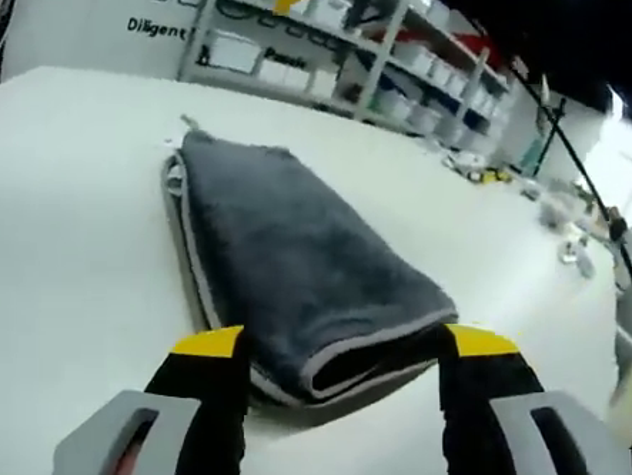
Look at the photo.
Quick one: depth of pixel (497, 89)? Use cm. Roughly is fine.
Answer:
Looking through the camera, pixel (497, 89) is about 381 centimeters away.
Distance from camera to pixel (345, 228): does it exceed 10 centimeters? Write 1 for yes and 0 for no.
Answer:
1
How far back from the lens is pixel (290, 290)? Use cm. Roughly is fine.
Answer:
Seen from the camera, pixel (290, 290) lies at a depth of 19 centimeters.
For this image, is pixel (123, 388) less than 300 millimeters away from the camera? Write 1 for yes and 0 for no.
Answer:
1
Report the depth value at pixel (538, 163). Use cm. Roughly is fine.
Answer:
The camera sees pixel (538, 163) at a depth of 169 centimeters.
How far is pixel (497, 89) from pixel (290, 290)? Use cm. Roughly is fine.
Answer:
From pixel (497, 89) to pixel (290, 290) it is 523 centimeters.
